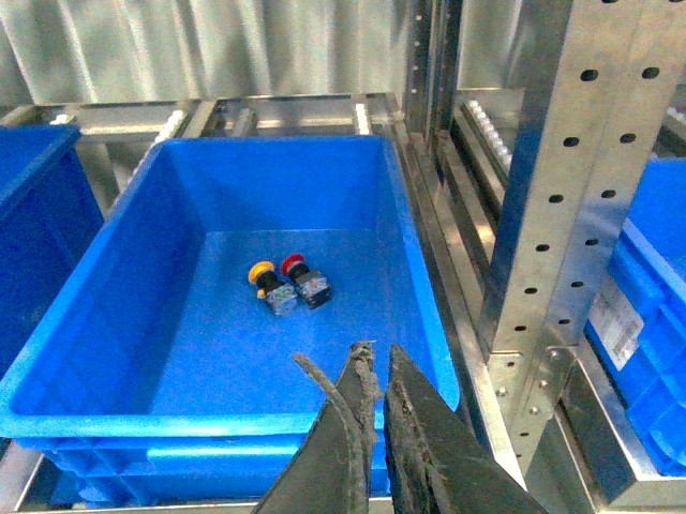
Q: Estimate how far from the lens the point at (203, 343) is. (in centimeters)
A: Around 55.0 cm.
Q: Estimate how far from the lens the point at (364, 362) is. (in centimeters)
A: Around 8.9 cm.
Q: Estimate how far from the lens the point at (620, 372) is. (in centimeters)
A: Around 43.6 cm.
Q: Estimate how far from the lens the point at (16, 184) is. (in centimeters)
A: Around 49.7 cm.
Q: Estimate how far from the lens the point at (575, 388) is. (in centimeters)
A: Around 46.3 cm.
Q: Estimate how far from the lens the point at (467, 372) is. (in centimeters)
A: Around 45.6 cm.
